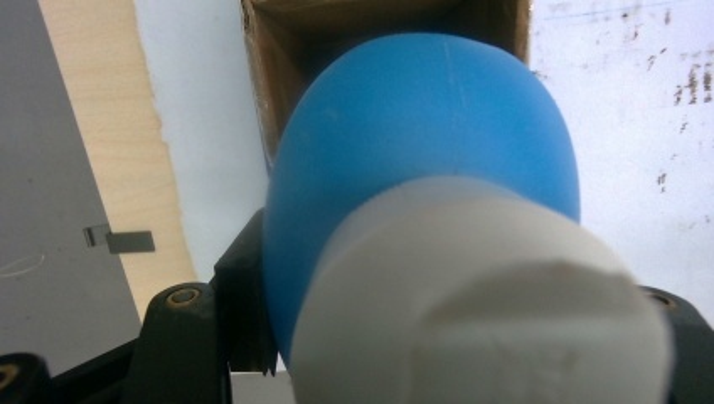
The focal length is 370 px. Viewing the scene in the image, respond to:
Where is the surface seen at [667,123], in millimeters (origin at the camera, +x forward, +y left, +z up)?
(293, -251, 64)

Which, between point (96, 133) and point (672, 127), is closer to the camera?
point (672, 127)

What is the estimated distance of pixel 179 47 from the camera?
11.52 inches

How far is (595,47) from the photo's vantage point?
0.916ft

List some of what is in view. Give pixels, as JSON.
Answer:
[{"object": "blue bottle", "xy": [421, 142]}, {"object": "white cap", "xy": [479, 310]}]

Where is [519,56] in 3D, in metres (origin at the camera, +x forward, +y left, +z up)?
(0.132, -0.059, 0.053)

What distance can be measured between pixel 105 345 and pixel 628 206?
142.5 cm

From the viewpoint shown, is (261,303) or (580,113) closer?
(261,303)

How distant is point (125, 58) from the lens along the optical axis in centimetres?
30.4

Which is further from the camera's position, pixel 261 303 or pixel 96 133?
pixel 96 133

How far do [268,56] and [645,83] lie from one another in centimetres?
30.1

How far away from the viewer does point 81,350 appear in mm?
1172

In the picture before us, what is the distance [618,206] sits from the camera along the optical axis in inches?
12.31

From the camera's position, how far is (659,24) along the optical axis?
274 millimetres

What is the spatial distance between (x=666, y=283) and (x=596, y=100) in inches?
7.33

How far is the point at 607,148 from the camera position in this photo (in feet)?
0.98

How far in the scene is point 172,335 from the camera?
2.77 inches

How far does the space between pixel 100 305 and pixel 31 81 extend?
2.169 feet
